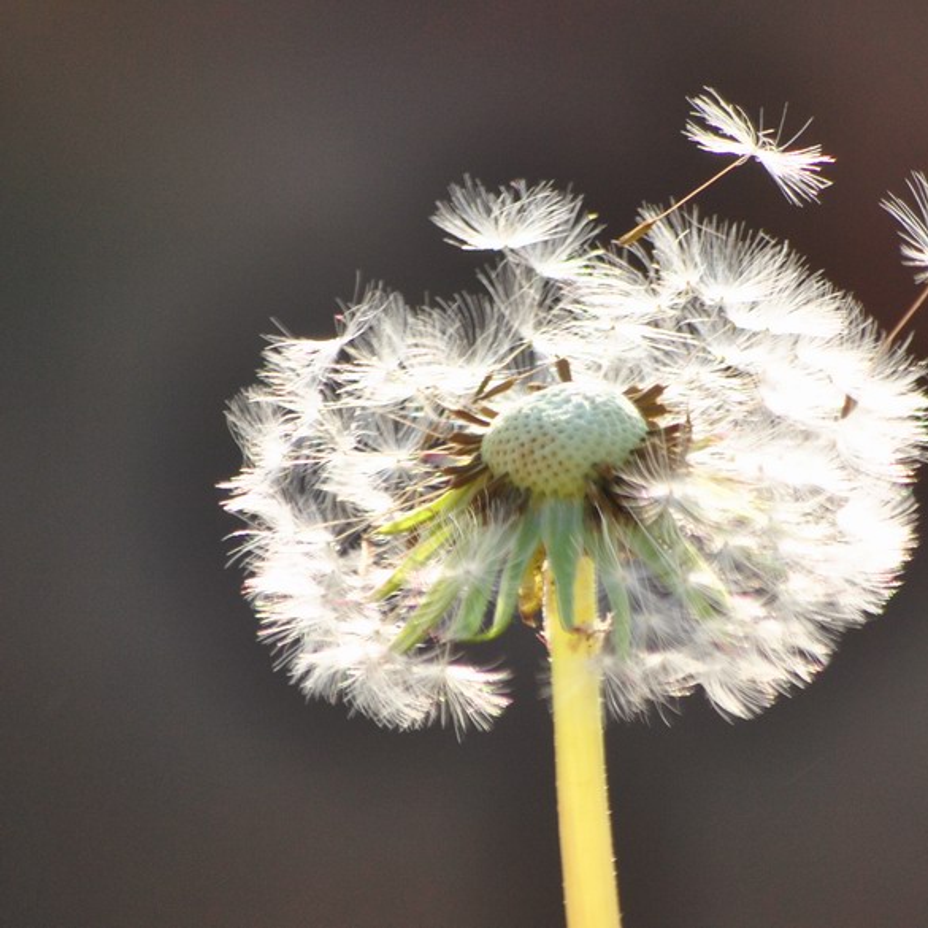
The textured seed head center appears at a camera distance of 0.144 m.
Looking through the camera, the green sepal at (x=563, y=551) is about 0.143 m away.
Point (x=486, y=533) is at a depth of 0.146 m.
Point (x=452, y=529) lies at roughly 0.147 m from the camera.
